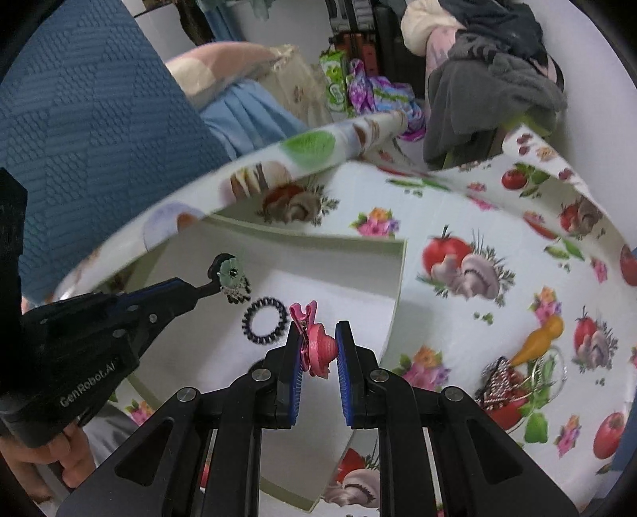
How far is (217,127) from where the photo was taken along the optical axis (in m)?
0.338

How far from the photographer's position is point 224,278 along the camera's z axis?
0.174 m

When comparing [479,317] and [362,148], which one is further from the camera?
[362,148]

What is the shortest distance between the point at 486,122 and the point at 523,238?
0.374 m

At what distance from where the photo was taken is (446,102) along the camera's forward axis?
1.691ft

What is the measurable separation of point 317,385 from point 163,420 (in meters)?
0.185

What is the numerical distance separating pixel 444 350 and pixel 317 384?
12.8 centimetres

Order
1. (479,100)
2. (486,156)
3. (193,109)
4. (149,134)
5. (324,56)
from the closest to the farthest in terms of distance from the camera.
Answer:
(149,134) → (193,109) → (479,100) → (486,156) → (324,56)

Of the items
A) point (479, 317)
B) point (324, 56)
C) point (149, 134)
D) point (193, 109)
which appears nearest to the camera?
point (479, 317)

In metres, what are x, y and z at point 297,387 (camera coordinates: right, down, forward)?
(-0.007, 0.044, 0.081)

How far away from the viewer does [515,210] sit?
371 mm

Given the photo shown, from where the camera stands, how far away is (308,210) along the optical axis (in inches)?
13.01

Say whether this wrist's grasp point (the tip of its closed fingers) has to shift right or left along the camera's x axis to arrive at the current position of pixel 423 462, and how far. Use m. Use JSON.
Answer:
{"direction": "right", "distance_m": 0.026}

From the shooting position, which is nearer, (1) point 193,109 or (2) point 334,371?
(2) point 334,371

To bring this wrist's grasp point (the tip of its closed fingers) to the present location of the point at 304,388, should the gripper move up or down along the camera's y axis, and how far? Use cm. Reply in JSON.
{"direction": "down", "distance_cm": 8.4}

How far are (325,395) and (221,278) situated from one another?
0.145 meters

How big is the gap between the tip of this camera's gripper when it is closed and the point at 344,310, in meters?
0.122

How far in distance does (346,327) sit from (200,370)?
226 mm

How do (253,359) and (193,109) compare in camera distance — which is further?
(193,109)

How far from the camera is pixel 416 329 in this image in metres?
0.221

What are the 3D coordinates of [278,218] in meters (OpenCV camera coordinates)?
(-0.053, -0.066, 0.339)

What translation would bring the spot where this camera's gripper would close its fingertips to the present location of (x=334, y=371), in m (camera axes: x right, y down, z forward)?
(0.017, 0.066, 0.093)

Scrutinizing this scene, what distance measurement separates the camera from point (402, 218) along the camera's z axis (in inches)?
11.17

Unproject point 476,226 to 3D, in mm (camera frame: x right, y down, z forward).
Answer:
(199, -48, 255)

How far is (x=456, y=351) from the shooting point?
20.1 cm

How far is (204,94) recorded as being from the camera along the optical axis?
304mm

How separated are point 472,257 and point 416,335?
11.4 centimetres
